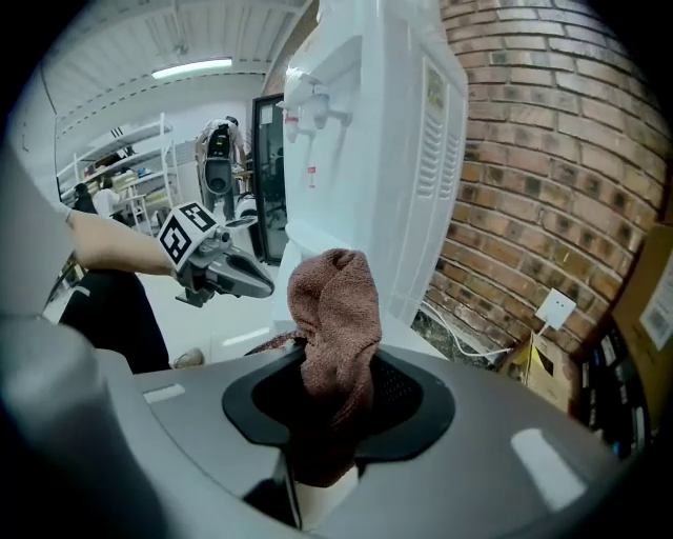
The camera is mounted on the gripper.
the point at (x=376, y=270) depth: 21.5 cm
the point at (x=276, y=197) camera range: 86.4 cm
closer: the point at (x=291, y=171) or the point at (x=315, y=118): the point at (x=315, y=118)
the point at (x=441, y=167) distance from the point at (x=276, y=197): 88.2 cm
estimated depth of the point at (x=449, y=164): 22.3 cm
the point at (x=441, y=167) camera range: 21.1 cm
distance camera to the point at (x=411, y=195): 19.2 cm
